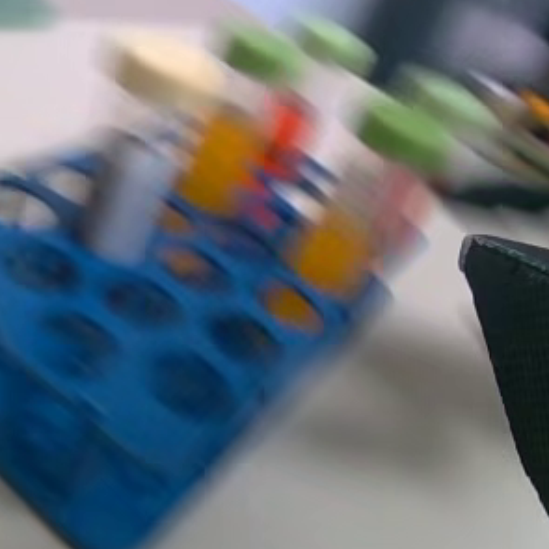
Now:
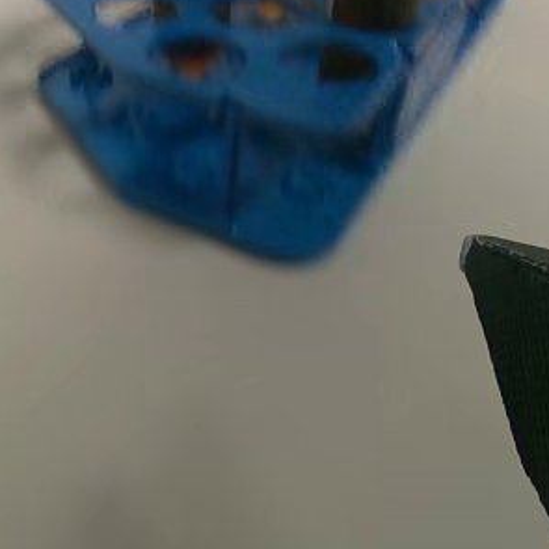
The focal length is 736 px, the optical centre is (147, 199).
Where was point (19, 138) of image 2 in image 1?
out of view
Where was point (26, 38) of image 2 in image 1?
out of view
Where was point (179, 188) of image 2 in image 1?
[29, 450]
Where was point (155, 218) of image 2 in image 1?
out of view
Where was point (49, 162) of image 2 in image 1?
out of view
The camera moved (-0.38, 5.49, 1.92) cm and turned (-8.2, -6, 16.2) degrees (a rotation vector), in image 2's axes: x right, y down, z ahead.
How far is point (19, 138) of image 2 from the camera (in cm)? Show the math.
Match in image 1: out of view, so can't triangulate
Depth ≈ 26.8 cm
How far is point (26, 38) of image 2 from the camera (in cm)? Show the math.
Match in image 1: out of view, so can't triangulate
Depth ≈ 33.2 cm
